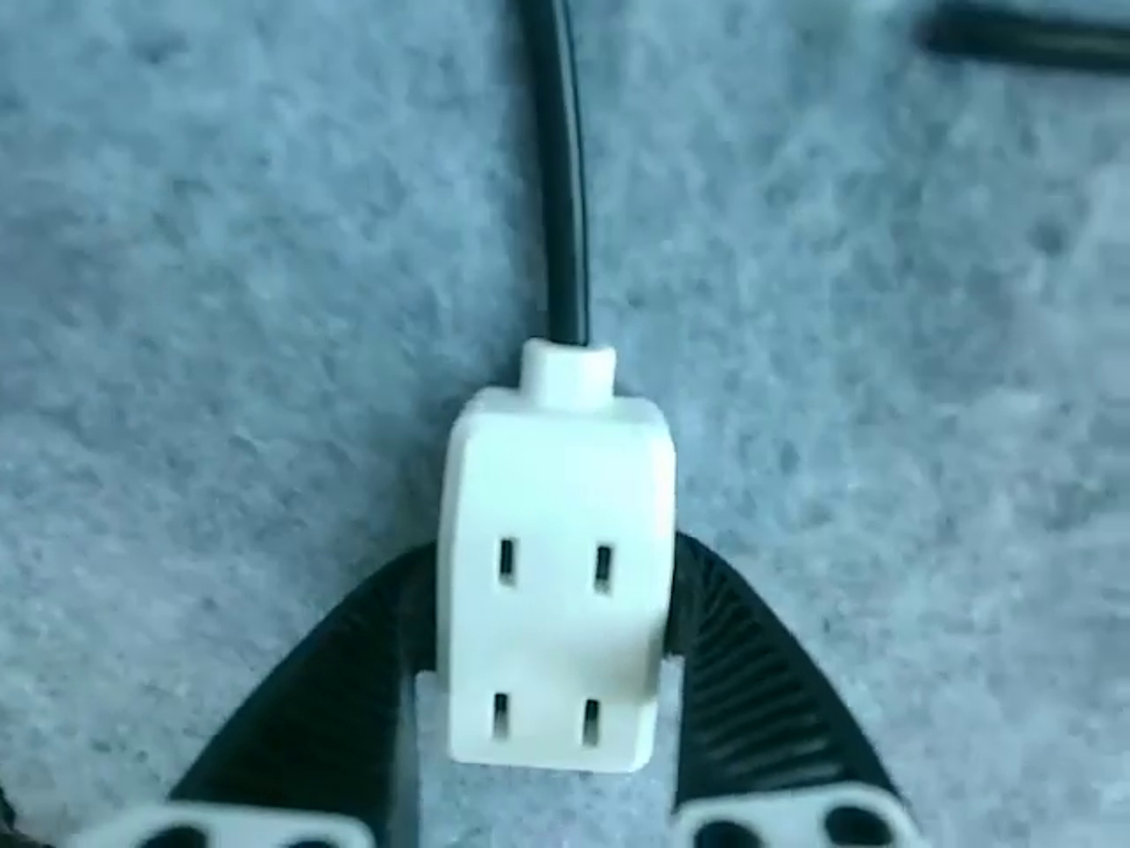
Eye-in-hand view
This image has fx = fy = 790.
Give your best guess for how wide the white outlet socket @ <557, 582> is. About 0.03 metres.
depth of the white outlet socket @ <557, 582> About 0.10 metres.
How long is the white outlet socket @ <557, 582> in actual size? About 0.06 metres.
